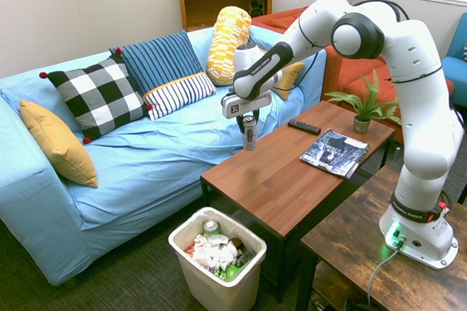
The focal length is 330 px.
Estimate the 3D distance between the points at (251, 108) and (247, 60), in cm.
20.5
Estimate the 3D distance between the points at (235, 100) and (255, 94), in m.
0.175
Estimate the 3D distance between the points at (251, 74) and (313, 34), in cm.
22.4
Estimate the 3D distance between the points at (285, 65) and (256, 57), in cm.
17.8
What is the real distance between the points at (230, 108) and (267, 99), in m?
0.159
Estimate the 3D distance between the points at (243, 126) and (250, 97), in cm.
25.9
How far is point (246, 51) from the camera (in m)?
1.072
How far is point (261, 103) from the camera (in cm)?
124.9
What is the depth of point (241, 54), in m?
1.077
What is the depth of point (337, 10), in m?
0.800
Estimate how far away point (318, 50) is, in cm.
90.6
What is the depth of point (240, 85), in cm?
101.4
